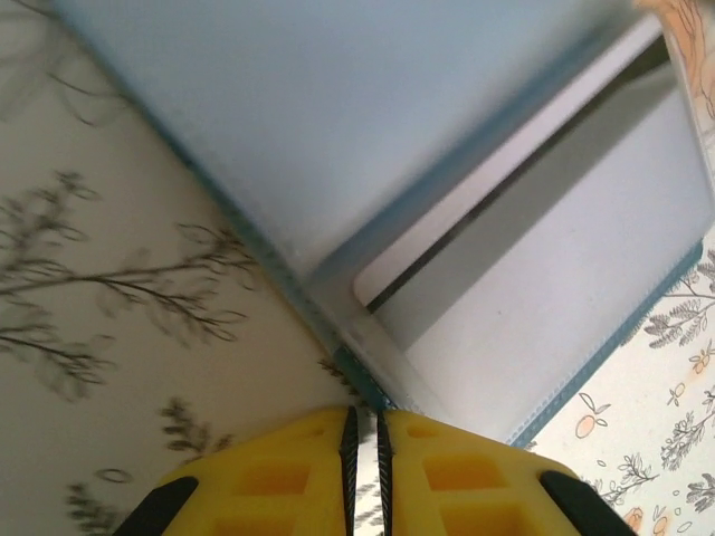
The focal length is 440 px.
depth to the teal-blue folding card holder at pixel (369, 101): 7.9cm
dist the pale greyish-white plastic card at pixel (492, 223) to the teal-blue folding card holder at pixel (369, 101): 3.4cm
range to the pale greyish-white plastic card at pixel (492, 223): 8.9cm
